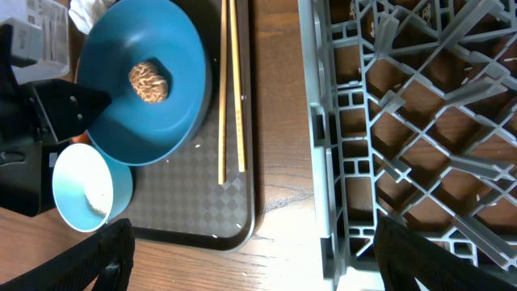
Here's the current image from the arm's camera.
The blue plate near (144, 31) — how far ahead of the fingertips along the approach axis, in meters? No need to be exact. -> 0.30
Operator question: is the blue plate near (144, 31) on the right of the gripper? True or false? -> false
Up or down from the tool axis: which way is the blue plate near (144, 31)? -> up
